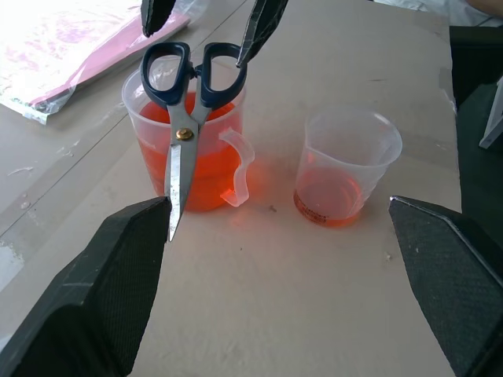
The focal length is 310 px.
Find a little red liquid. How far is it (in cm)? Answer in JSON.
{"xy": [318, 184], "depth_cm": 23.6}
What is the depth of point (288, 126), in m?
0.346
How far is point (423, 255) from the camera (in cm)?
7.9
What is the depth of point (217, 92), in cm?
18.8
